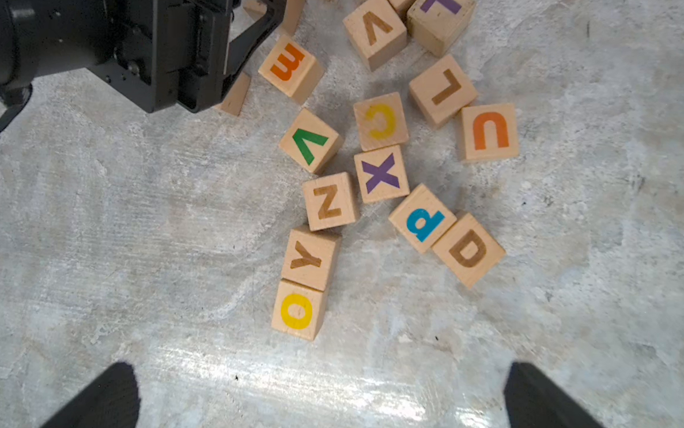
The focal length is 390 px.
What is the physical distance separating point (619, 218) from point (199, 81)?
0.838 feet

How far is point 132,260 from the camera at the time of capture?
30.1 centimetres

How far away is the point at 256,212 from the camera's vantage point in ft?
0.929

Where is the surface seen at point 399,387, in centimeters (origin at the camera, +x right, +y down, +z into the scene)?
(3.7, 10.5, 27.4)

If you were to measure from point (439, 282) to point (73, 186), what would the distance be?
291mm

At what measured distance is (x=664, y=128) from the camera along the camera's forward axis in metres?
0.239

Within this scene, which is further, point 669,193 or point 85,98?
point 85,98

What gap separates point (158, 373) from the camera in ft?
0.989

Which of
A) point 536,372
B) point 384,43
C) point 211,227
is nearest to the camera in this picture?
point 536,372

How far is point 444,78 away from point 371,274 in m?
0.129

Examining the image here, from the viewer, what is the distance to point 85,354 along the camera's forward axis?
31.1cm

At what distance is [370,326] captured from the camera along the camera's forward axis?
0.274 m

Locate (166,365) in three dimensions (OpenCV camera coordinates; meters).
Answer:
(-0.131, 0.103, 0.300)

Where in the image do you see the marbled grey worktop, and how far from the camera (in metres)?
[667, 176], 0.241 metres

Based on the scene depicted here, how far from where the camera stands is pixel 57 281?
1.025ft

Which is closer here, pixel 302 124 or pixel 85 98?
pixel 302 124

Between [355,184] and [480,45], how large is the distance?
0.399 ft

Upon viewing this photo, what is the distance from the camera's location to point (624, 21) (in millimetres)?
238
